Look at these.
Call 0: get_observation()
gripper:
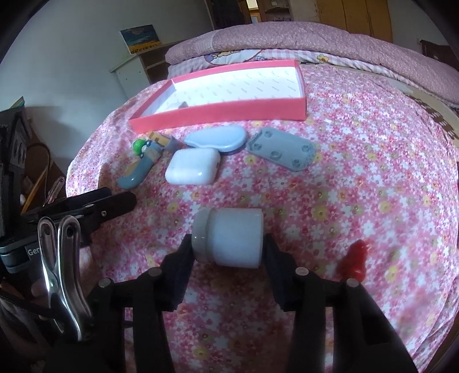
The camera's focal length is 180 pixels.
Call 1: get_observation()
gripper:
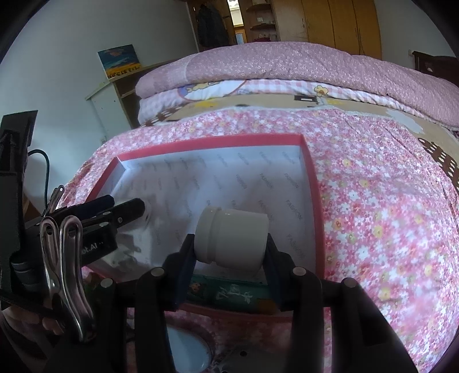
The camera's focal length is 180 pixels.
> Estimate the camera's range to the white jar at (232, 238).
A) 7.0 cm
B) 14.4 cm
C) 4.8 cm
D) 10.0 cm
D
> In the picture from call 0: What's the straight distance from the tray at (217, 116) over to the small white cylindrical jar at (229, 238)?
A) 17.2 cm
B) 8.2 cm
A
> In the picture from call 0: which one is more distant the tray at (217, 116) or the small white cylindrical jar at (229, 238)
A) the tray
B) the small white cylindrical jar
A
